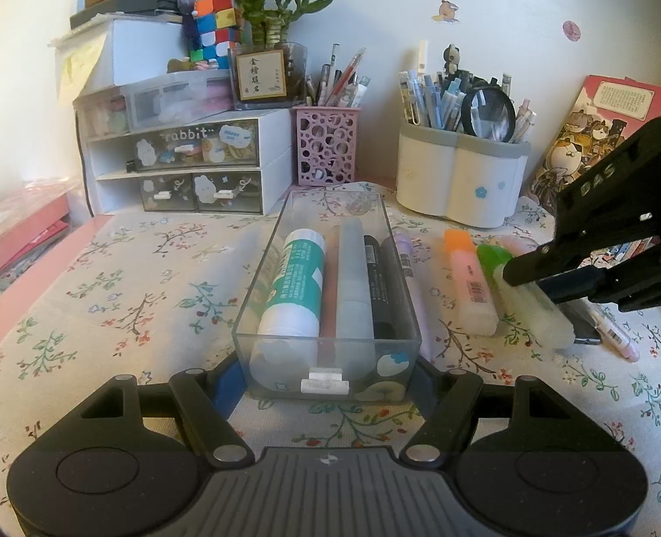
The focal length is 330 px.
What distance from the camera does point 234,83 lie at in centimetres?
31.4

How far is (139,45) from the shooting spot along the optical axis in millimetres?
218

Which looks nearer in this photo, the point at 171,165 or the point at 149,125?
the point at 149,125

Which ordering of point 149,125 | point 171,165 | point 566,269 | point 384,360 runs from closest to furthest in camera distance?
point 384,360 < point 566,269 < point 149,125 < point 171,165

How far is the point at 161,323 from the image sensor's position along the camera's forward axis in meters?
0.175

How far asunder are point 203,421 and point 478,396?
0.073 m

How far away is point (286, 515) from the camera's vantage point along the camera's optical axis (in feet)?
0.140

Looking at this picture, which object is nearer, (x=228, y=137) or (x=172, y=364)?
(x=172, y=364)

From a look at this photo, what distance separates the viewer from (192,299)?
19.3 cm

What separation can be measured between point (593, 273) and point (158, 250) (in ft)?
1.055

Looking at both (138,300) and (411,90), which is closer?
(138,300)

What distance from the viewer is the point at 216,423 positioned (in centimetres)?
6.8

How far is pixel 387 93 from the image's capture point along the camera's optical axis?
363mm

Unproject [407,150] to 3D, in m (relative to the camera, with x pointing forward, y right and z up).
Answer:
(0.294, 0.074, 0.114)

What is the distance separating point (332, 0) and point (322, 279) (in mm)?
330

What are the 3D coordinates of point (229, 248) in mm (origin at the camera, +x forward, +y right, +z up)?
(250, -80, 16)

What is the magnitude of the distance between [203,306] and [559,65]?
1.647 feet

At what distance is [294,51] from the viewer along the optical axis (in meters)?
0.306

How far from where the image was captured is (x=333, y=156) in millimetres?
362

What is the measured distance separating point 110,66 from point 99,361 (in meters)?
0.247

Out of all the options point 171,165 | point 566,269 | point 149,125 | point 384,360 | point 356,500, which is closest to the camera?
point 356,500

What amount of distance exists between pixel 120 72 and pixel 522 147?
0.382 m

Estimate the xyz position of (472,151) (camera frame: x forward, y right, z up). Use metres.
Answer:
(0.258, 0.126, 0.105)
